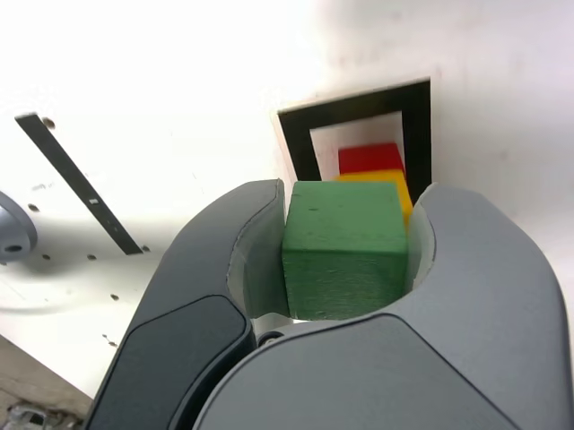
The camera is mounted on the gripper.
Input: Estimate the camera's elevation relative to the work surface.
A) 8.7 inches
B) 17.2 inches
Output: A
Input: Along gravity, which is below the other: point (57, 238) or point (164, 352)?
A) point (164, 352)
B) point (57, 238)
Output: B
